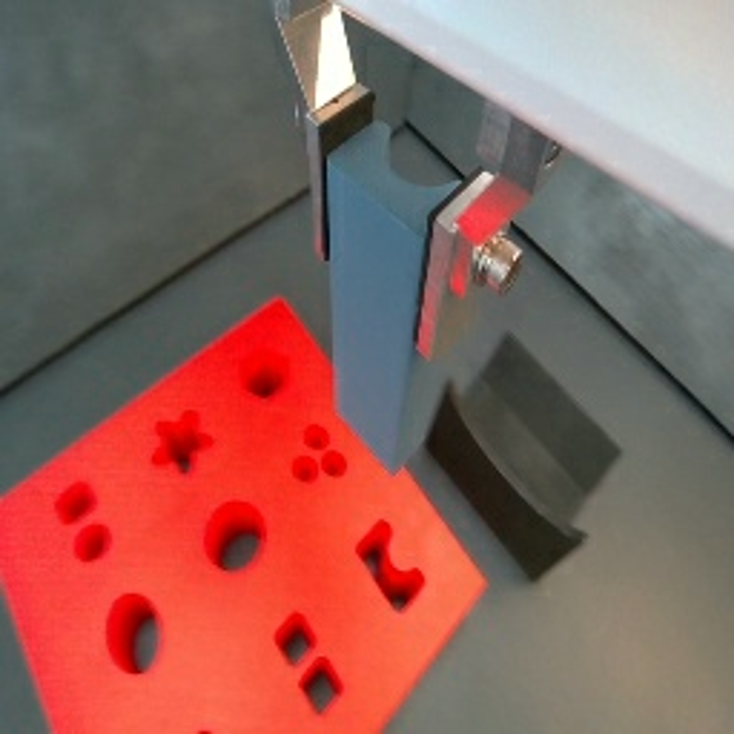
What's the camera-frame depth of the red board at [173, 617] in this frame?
Approximately 26.1 centimeters
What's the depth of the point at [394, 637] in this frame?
Approximately 26.9 centimeters
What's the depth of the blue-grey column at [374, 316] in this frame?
Approximately 14.2 centimeters
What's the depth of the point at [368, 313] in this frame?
Approximately 14.3 centimeters
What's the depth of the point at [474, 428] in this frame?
Approximately 32.6 centimeters
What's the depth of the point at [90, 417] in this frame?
Approximately 36.1 centimeters
